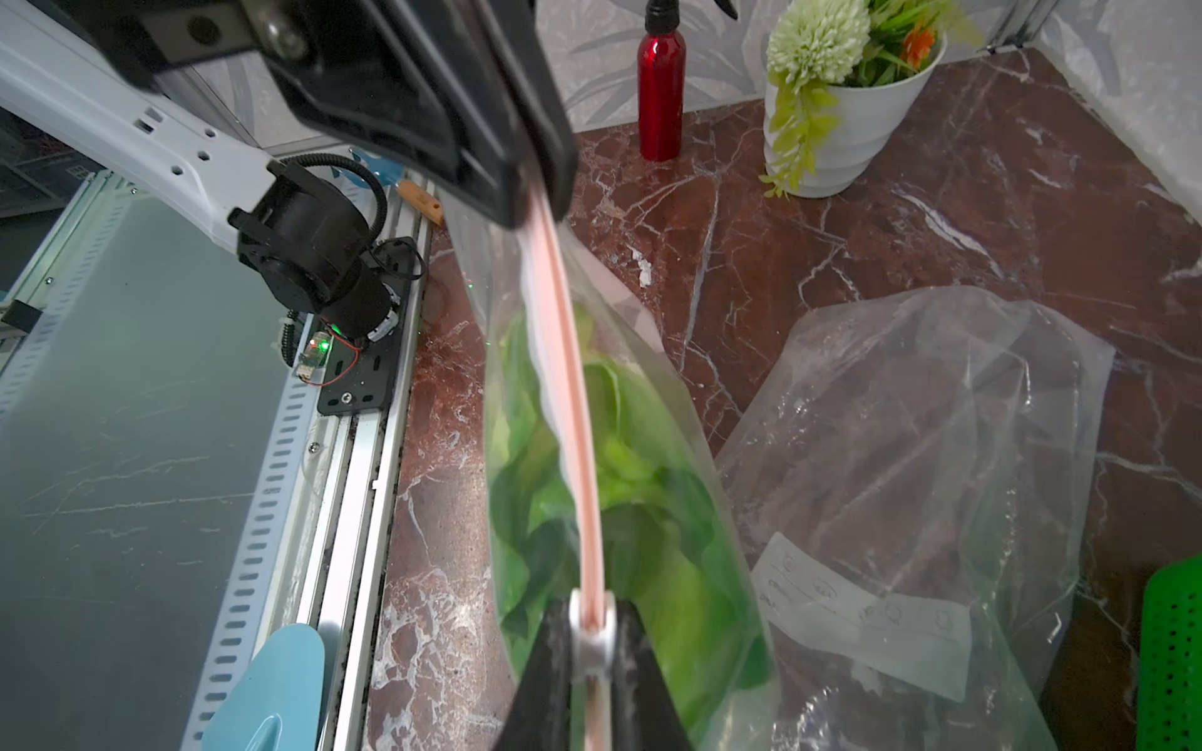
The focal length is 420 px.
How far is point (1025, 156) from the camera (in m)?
0.412
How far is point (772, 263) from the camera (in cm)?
40.4
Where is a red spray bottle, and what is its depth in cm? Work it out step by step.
Location: (661, 51)
Edges: (638, 80), (684, 80)
Size in pixels = 684 − 638 = 46 px
True size ≈ 4.6 cm
Distance = focal length × true size ÷ size in pixels = 420 × 4.6 ÷ 46 = 42.0 cm
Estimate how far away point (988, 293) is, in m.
0.353
